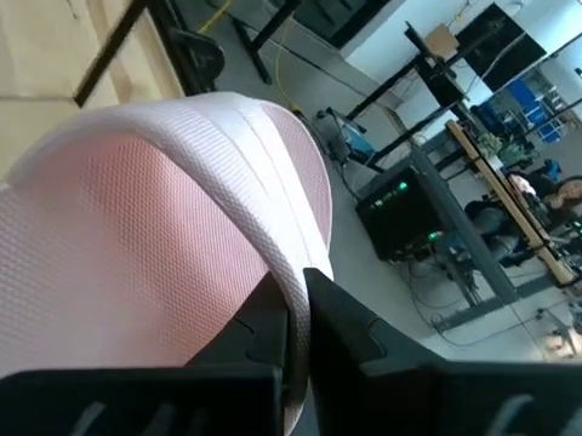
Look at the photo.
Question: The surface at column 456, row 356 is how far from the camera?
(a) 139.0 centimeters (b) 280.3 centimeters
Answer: (b) 280.3 centimeters

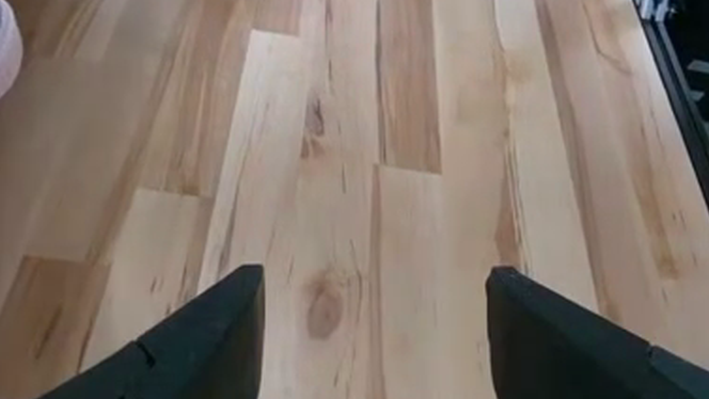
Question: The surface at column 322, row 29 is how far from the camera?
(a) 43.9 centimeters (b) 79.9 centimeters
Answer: (a) 43.9 centimeters

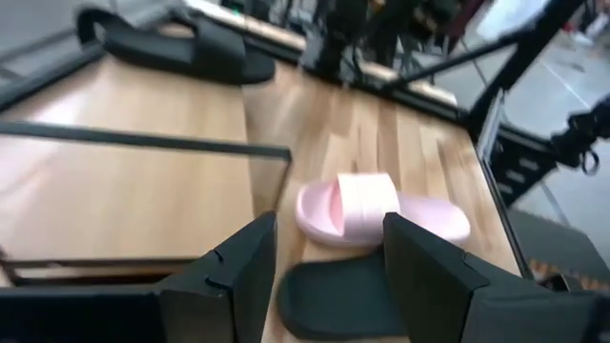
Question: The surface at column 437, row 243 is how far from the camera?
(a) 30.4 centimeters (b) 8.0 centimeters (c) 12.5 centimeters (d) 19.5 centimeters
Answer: (b) 8.0 centimeters

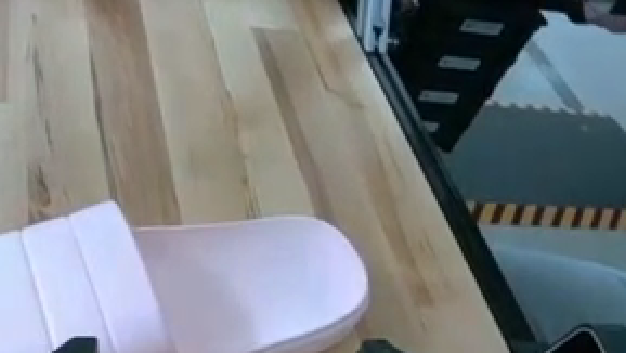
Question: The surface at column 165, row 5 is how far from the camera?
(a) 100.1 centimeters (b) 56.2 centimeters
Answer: (b) 56.2 centimeters

